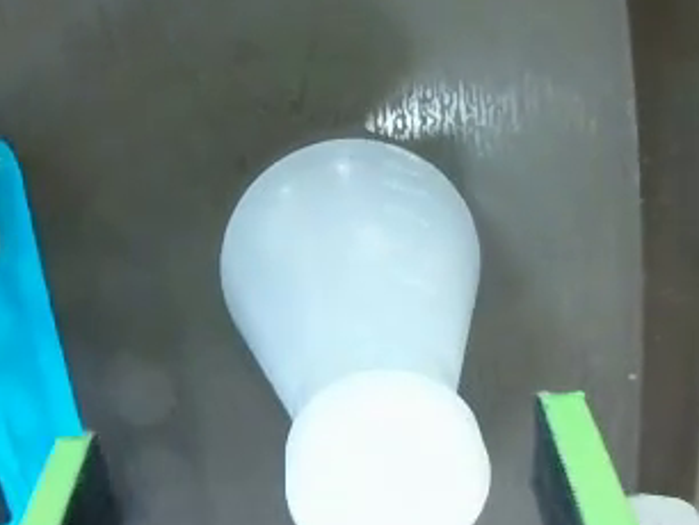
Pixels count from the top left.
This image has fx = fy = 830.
what depth is the blue four-hole rack at pixel <28, 338> at
In inches, please. Round it. -> 10 inches
Does the point at <122, 7> sit beyond the 7 inches mark from the camera? Yes or no? -> yes
Measure the straight-line distance from the blue four-hole rack at pixel <28, 338> to the point at <672, 286>. In inches, please. Round it. -> 9 inches
How far into the scene is the point at <256, 142>, counting from the camera, in inches? Round it. -> 10 inches
